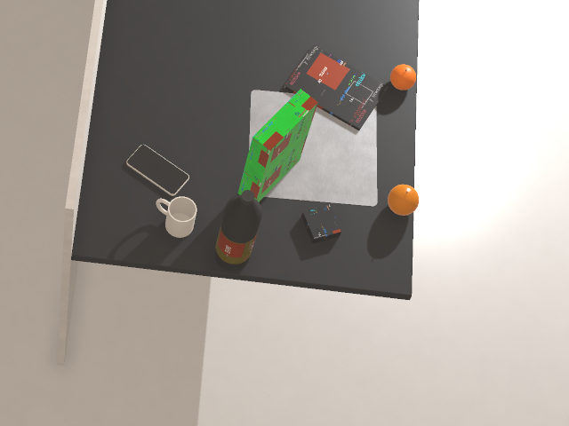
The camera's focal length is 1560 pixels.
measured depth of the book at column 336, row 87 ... 4.07 m
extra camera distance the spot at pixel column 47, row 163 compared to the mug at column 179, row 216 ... 0.80 m
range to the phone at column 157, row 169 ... 3.88 m
